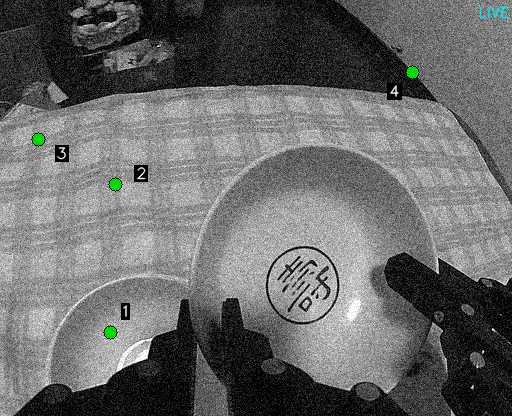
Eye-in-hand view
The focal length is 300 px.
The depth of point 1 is 18.4 cm.
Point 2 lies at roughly 26.5 cm from the camera.
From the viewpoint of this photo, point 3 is 28.4 cm away.
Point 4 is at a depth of 129.0 cm.
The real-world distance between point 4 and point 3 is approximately 158.2 cm.
